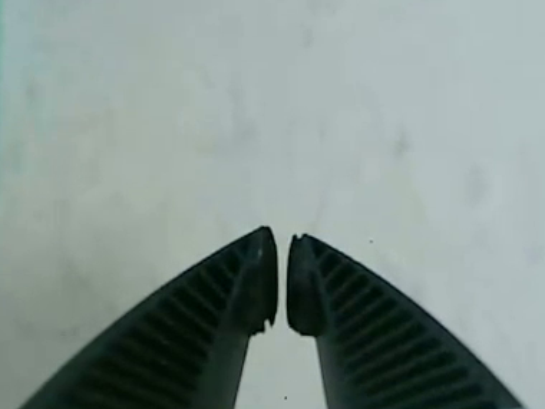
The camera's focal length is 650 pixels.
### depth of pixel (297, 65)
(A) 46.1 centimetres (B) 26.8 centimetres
(B)

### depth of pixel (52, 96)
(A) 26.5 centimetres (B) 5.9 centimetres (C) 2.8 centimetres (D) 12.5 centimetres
(A)

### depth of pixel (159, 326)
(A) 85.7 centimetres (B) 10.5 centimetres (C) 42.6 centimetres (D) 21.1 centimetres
(B)

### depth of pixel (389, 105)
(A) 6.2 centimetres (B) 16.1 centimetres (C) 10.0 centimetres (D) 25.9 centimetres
(D)

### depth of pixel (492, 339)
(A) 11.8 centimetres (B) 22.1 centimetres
(B)

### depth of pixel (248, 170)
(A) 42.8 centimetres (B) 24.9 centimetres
(B)

